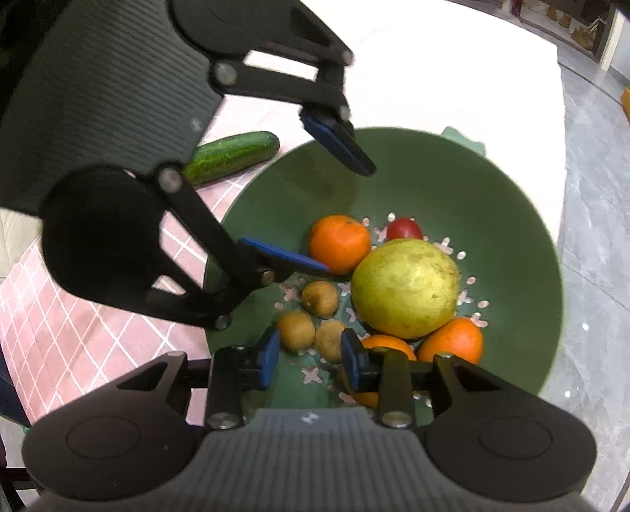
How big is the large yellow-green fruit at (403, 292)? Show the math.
Physical size ~ 5.9 cm
Edge pixels: (395, 336), (414, 239)
Size in pixels = sqrt((414 - 395)**2 + (336 - 239)**2) = 99 px
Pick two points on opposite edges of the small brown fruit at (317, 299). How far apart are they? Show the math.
Physical size ~ 2.5 cm
Edge pixels: (301, 299), (338, 299)
Size in pixels = 338 - 301 = 37 px
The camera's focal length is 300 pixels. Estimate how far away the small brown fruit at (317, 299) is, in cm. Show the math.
Depth = focal length * physical size / size in pixels = 300 * 2.5 / 37 = 20.3 cm
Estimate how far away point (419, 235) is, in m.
0.21
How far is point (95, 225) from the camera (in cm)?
6.3
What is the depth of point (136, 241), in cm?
7.4
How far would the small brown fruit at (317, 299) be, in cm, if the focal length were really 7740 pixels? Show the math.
Depth = focal length * physical size / size in pixels = 7740 * 2.5 / 37 = 523.0 cm
